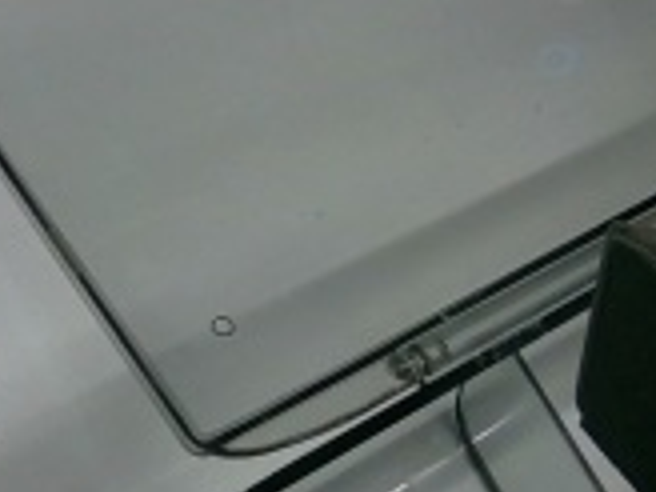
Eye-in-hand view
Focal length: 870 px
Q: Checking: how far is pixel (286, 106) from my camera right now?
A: Pixel (286, 106) sits about 18.1 centimetres away.
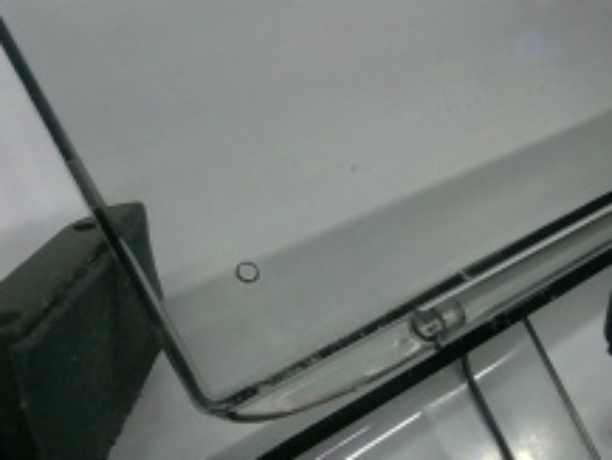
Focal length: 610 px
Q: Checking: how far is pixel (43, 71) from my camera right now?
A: Pixel (43, 71) sits about 12.0 centimetres away.
